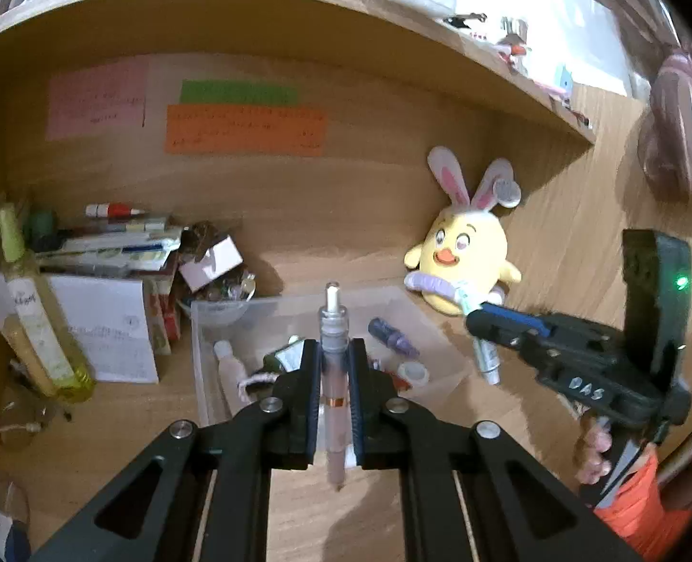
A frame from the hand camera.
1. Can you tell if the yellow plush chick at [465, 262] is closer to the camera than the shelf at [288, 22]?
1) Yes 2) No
2
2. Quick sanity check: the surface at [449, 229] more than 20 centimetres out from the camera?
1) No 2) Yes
2
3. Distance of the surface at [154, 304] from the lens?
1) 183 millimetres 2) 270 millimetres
2
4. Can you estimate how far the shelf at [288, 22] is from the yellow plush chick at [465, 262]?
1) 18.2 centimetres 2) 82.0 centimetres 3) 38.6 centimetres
3
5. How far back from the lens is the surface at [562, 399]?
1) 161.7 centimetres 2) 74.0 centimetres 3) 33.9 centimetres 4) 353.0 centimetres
3
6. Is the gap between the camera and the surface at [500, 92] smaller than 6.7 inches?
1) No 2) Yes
1
